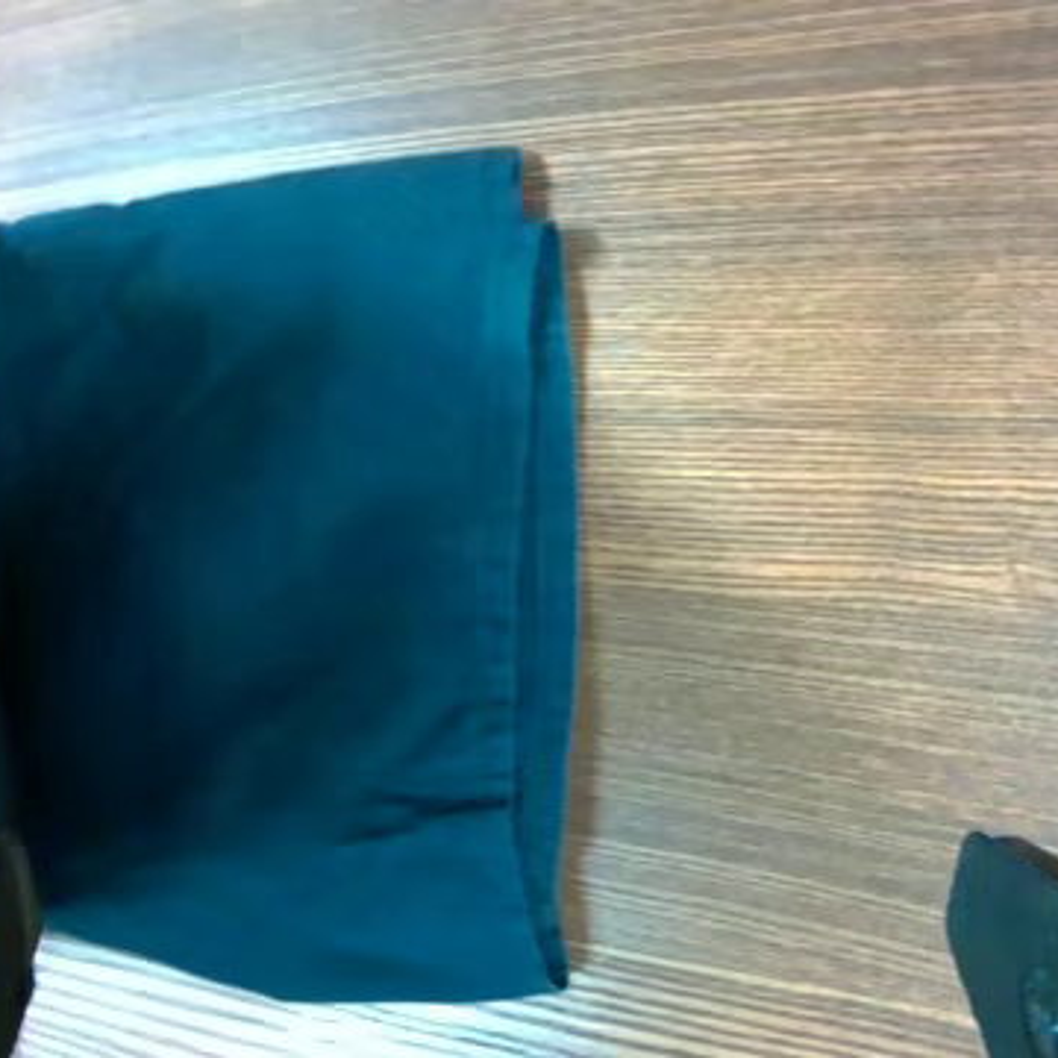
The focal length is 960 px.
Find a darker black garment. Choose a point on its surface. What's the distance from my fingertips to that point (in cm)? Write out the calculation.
Where the fingertips would meet: at (512, 876), depth: about 9.5 cm
Darker black garment: at (160, 430), depth: about 34.4 cm
Ahead = object depth - fingertip depth = 34.4 - 9.5 = 24.9 cm
Right of the fingertips: about -12.8 cm
Down from the fingertips: about -6.9 cm
Total distance = sqrt(ahead^2 + right^2 + down^2) = sqrt(24.9^2 + (-12.8)^2 + (-6.9)^2) = 28.8 cm
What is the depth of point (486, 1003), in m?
0.323
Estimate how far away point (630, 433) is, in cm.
30.5
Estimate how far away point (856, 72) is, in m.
0.280
